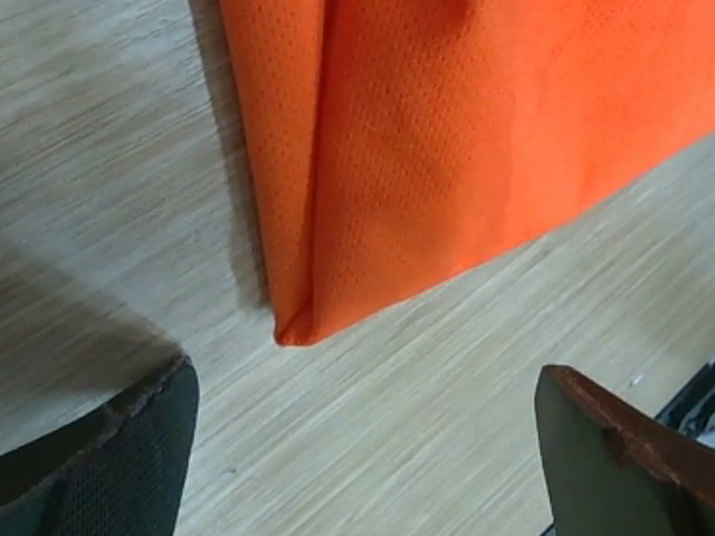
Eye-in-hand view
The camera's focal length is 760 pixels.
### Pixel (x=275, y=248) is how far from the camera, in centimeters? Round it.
14 centimeters.

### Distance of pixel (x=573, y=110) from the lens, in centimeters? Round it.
16 centimeters.

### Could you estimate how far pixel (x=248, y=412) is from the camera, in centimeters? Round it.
17 centimeters.

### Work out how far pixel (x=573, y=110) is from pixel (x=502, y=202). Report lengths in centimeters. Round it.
3 centimeters.

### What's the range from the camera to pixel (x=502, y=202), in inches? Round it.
6 inches.

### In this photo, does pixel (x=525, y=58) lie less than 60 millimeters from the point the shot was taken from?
No.

